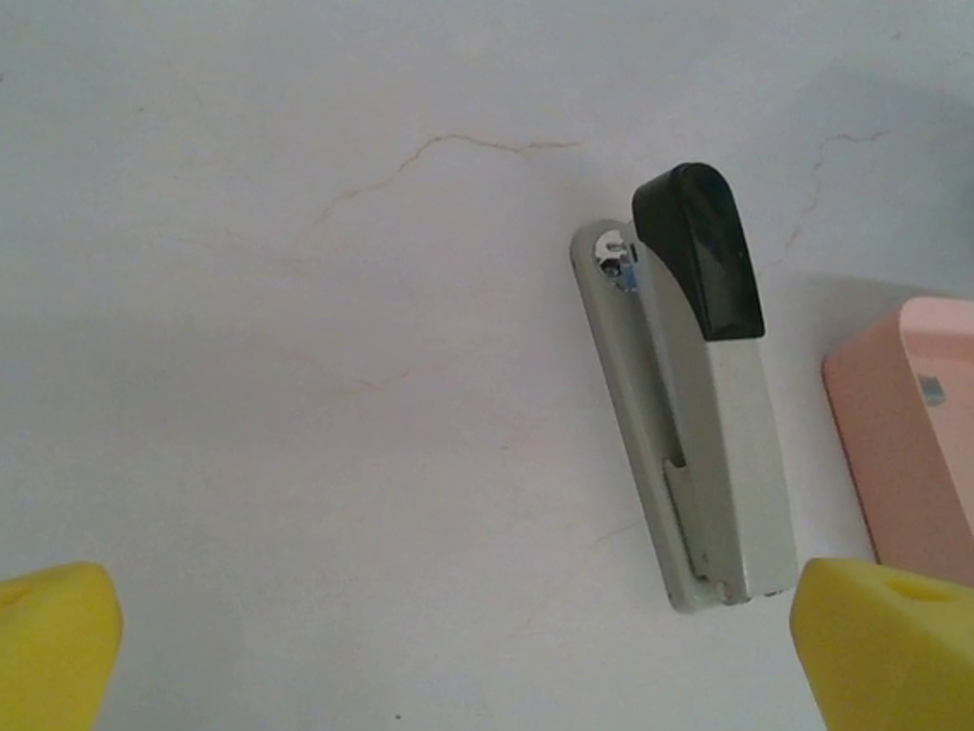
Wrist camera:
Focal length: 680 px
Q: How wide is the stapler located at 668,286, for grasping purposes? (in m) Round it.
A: About 0.05 m across.
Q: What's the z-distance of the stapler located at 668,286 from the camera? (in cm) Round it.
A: Roughly 23 cm from the viewpoint.
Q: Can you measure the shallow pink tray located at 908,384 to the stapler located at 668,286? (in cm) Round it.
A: Best guess: 11 cm.
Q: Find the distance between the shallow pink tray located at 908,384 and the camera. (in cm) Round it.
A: Roughly 26 cm.
